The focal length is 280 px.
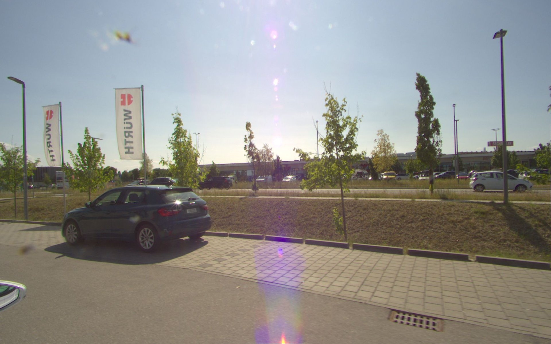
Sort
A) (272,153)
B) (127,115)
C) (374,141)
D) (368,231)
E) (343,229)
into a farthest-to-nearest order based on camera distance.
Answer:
(272,153) > (374,141) > (127,115) > (368,231) > (343,229)

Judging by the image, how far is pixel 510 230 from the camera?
10410 millimetres

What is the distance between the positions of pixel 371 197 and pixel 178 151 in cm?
1160

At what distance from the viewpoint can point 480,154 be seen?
3109 inches

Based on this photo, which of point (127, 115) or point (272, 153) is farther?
point (272, 153)

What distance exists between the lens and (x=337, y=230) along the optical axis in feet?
35.3

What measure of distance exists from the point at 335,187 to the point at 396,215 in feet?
11.5

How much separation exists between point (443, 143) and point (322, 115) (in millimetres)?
10006

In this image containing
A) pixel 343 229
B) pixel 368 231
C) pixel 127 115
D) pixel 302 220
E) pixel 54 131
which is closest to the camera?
pixel 343 229

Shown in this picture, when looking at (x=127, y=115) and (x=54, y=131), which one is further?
(x=54, y=131)

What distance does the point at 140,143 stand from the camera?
52.5 feet

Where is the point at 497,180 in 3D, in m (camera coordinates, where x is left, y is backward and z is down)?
(-16.06, -20.39, 0.22)

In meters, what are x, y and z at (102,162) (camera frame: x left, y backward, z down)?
(10.27, -16.66, -0.85)

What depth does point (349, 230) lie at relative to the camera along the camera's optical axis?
12.6 metres

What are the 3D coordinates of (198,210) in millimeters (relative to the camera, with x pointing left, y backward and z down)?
(1888, -6876, 776)

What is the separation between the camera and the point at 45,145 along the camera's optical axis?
1868 centimetres

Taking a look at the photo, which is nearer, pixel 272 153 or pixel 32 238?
pixel 32 238

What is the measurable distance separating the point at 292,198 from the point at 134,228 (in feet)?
36.2

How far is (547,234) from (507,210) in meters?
1.57

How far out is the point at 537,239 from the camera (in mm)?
9763

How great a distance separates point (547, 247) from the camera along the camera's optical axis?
9.42 metres

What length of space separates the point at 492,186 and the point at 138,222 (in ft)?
77.7

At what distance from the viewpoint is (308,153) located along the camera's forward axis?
11412mm
